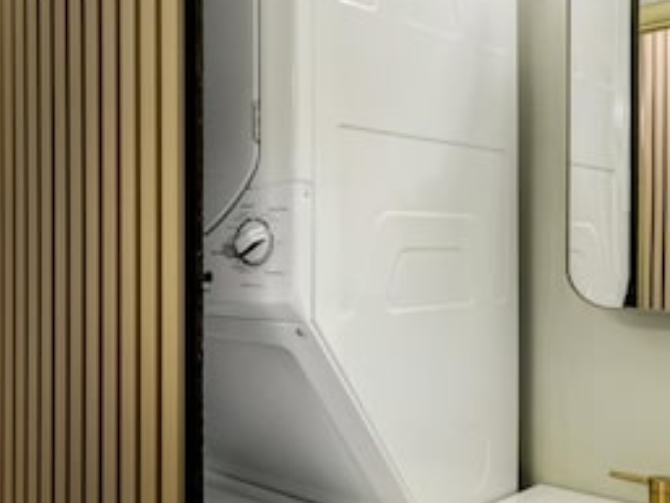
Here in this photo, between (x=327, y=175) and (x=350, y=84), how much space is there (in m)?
0.15

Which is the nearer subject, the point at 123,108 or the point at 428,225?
the point at 123,108

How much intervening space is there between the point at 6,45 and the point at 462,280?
868mm

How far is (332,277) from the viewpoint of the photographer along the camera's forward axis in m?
1.17

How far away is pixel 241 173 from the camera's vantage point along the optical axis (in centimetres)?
116

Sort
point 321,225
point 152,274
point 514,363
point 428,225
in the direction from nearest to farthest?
point 152,274 < point 321,225 < point 428,225 < point 514,363

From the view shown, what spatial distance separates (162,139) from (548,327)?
1028 millimetres

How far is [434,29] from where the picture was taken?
1.41m

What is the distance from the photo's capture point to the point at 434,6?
1409mm

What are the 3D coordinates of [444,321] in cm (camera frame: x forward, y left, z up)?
(145, -17, -12)

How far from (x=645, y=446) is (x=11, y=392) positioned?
3.68ft

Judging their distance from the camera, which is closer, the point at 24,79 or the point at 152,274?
the point at 152,274

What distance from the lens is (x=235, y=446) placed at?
153 cm

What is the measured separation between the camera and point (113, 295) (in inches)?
39.5

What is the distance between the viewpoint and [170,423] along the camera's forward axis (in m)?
0.93

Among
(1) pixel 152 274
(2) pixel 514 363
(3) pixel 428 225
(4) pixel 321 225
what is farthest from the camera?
(2) pixel 514 363

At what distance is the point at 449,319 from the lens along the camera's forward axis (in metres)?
1.46

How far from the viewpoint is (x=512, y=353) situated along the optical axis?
167 centimetres

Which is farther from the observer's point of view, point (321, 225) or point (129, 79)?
point (321, 225)

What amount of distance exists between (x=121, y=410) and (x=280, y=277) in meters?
0.28

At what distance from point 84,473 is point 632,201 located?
109cm

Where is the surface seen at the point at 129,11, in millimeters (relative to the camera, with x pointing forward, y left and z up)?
(968, 252, 296)

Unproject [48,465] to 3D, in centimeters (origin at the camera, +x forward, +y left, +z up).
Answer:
(112, 41, -31)
